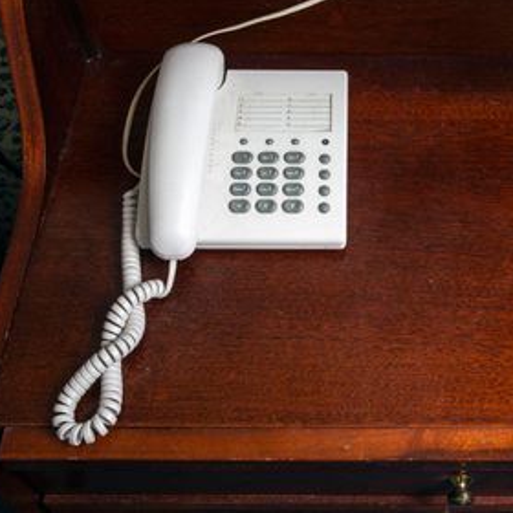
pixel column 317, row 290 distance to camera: 1110 mm
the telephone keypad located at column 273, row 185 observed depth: 1134 mm
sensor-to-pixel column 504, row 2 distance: 1231 mm
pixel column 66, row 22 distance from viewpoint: 1230 mm
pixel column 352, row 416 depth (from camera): 1039 mm
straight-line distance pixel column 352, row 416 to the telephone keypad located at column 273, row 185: 228 mm
